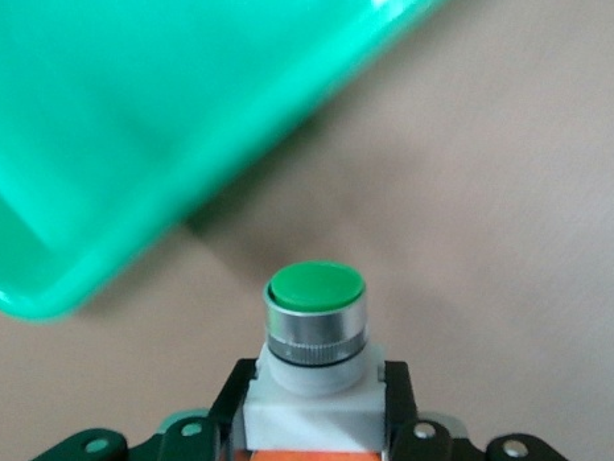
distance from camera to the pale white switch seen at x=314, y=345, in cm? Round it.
The pale white switch seen at x=314, y=345 sits about 13cm away.
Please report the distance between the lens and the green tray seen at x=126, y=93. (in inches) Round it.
It's roughly 8in from the lens.
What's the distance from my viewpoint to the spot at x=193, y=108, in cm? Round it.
Roughly 20cm from the viewpoint.
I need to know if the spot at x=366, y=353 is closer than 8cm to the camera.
No.
